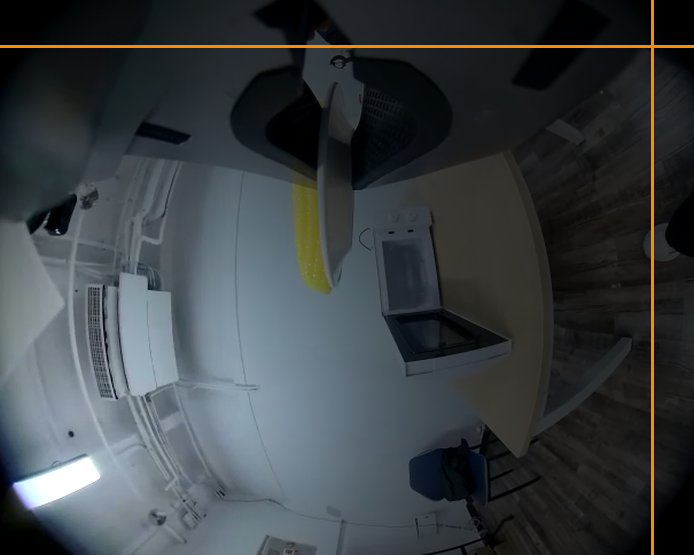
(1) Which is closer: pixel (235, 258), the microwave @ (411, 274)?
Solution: The microwave @ (411, 274)
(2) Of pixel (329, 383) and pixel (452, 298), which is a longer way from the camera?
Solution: Pixel (329, 383)
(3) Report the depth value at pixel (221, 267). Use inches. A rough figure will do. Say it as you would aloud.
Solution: Fifty-two inches
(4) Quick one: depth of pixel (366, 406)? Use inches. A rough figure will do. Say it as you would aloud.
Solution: Forty-three inches
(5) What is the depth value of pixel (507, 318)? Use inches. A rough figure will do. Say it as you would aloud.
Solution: Ten inches
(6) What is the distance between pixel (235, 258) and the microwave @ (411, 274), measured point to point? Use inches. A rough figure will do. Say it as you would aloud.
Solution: Fifty-four inches
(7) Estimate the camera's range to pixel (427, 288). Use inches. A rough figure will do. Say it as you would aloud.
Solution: Twenty-four inches
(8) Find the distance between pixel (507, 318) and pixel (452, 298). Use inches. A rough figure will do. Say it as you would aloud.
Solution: Ten inches
